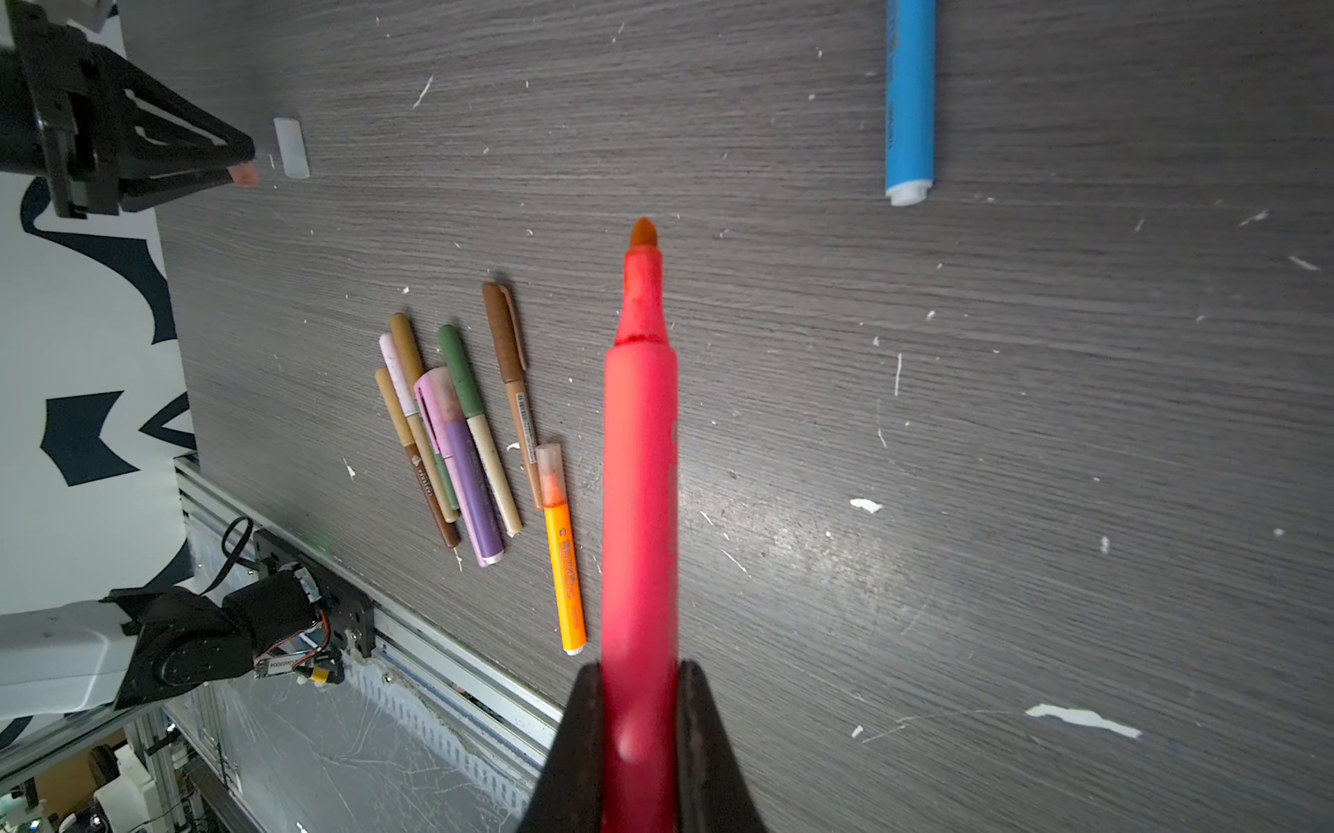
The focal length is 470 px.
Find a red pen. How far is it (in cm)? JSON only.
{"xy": [641, 661], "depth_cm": 8.3}
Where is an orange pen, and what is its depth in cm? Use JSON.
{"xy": [549, 452], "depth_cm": 29.1}
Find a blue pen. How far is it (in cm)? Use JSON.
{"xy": [900, 154], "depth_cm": 17.3}
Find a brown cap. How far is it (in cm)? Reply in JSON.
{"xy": [497, 296], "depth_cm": 28.9}
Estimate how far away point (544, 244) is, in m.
0.277
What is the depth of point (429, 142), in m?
0.307
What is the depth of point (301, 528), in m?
0.510
